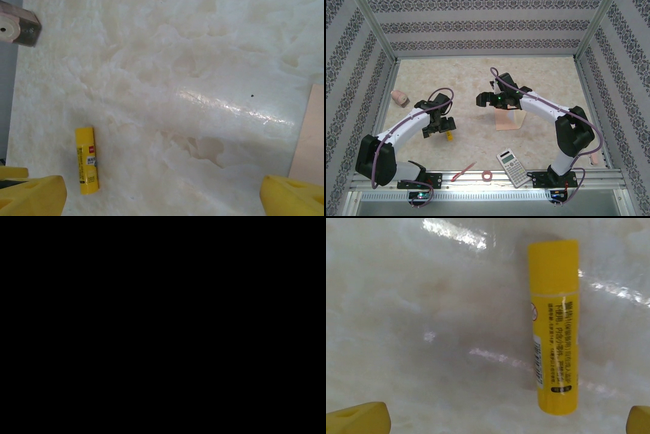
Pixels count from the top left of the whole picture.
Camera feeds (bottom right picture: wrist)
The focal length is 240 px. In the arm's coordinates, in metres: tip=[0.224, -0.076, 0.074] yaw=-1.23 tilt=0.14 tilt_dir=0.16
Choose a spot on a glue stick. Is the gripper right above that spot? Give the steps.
Glue stick: at (554, 328)
Spot straight below the gripper: (505, 352)
Gap right in the picture ≈ 0.024 m
Gap up in the picture ≈ 0.024 m
Picture right, in the arm's axes = (cos(yaw), sin(yaw)) = (cos(-1.23), sin(-1.23)) = (0.334, -0.942)
Picture up, in the arm's axes = (-sin(yaw), cos(yaw)) = (0.942, 0.334)
Move = gap right * picture right + gap up * picture up = 0.024 * (0.334, -0.942) + 0.024 * (0.942, 0.334) = (0.031, -0.015) m
Target = tip + move = (0.224, -0.076) + (0.031, -0.015) = (0.255, -0.091) m
Distance to move = sqrt(0.031^2 + (-0.015)^2) = 0.034 m
Lined up (within 0.02 m)? 0.034 >= 0.02, so no
